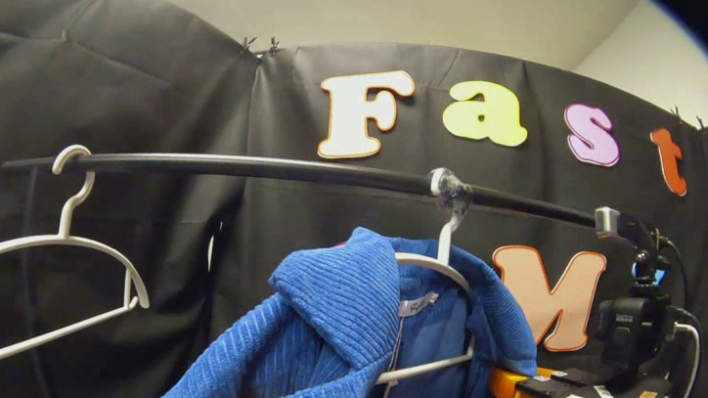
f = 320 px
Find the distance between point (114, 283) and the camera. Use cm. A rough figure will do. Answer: Estimated at 47 cm.
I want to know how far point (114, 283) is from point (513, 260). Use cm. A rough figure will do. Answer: It comes to 85 cm.
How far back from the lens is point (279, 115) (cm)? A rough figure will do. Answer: Around 86 cm.
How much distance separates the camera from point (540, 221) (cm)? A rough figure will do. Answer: Looks like 66 cm.
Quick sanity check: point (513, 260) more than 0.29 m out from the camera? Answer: Yes.
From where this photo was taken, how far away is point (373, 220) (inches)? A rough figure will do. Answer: It's 29 in away.
